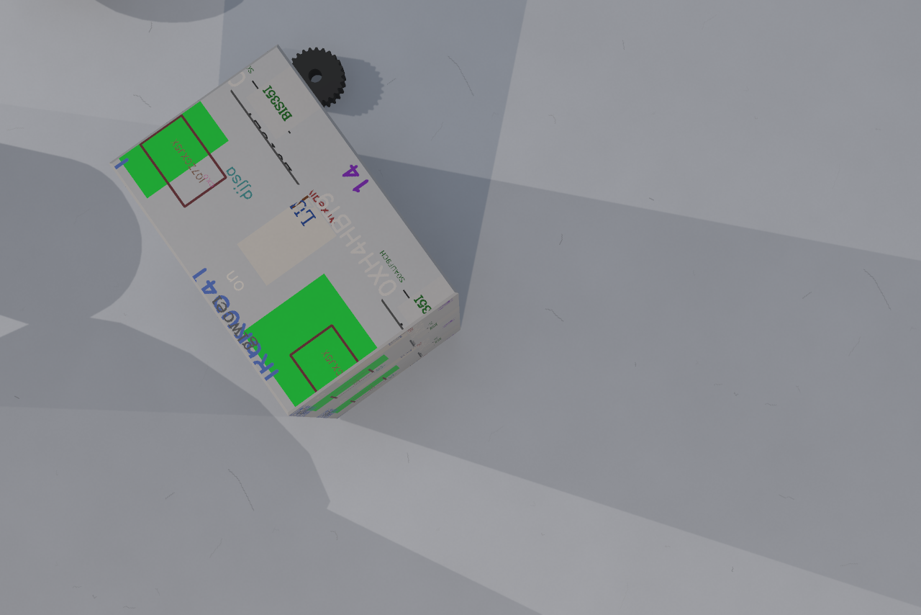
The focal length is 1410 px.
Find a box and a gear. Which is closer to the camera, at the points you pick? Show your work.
Box: pixel (291, 240), depth: about 41.1 cm
Gear: pixel (324, 68), depth: about 56.6 cm
Comparison: 41.1 < 56.6
Answer: box
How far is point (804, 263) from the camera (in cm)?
56.9
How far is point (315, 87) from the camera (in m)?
0.566
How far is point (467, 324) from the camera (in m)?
0.568
